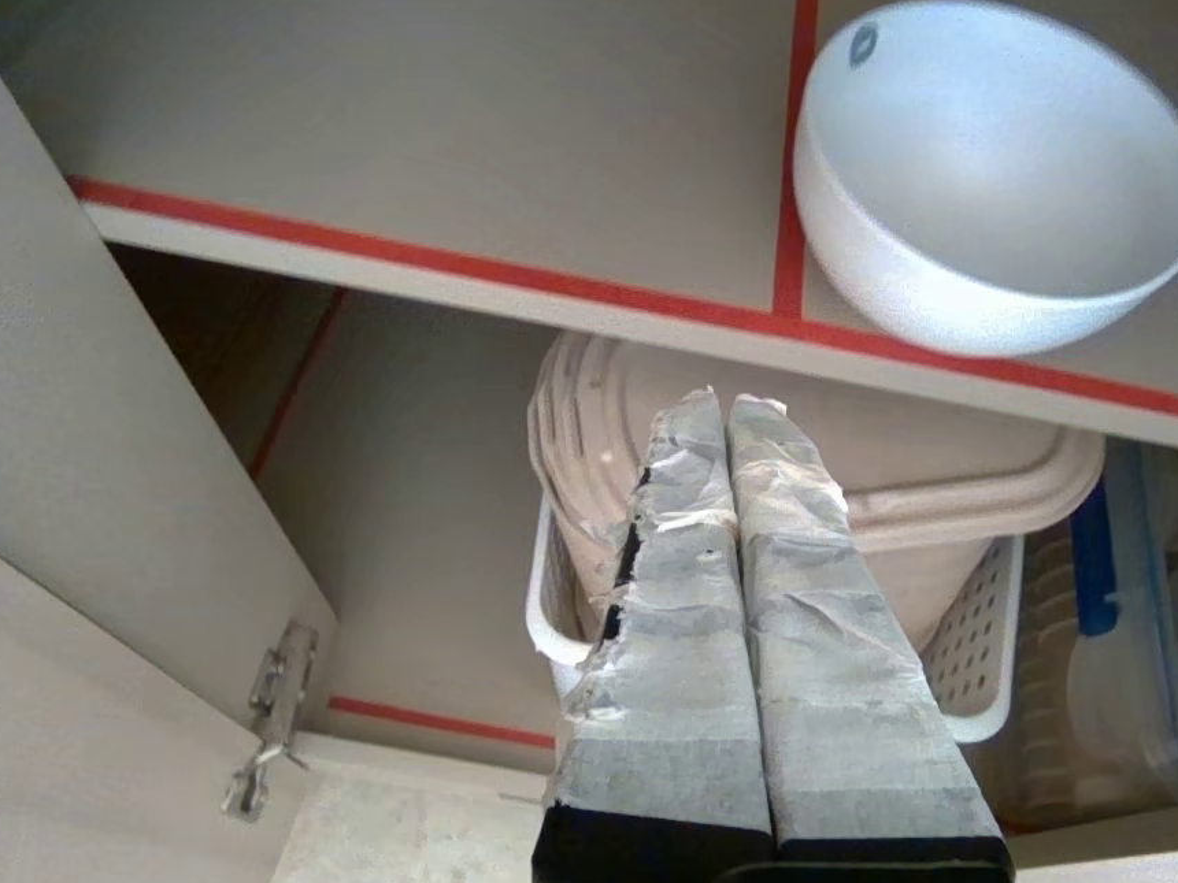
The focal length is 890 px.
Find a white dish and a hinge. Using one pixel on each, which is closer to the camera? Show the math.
White dish: pixel (997, 159), depth ≈ 28.4 cm
Hinge: pixel (285, 670), depth ≈ 52.2 cm
Depths: 28.4 < 52.2
Closer to the camera: white dish
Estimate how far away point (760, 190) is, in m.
0.312
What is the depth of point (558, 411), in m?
0.397
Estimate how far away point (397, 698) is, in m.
0.629
